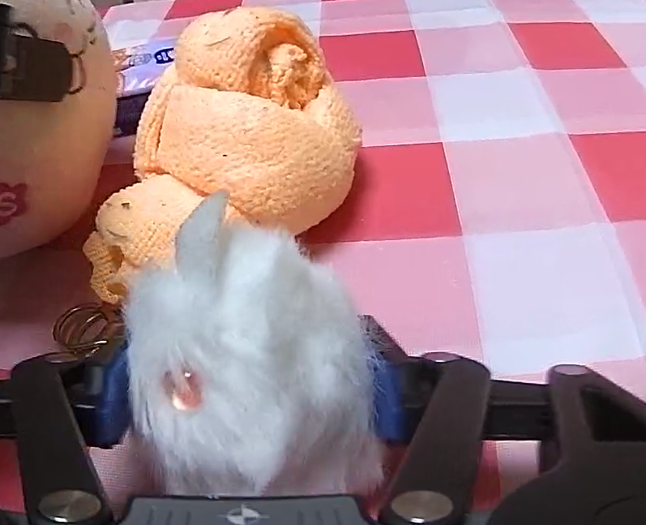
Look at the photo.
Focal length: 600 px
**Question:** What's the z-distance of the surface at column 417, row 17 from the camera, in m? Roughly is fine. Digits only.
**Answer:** 0.32

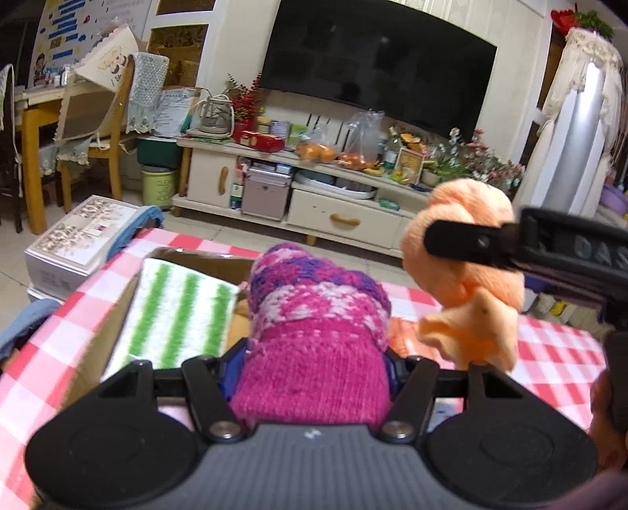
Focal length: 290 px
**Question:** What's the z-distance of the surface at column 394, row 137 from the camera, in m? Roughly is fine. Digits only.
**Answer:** 1.34

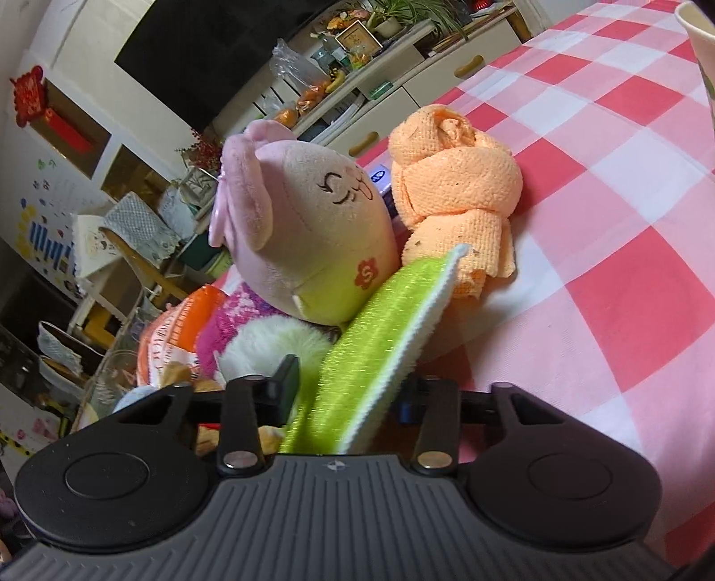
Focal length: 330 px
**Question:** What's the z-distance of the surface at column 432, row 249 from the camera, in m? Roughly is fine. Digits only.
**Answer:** 0.15

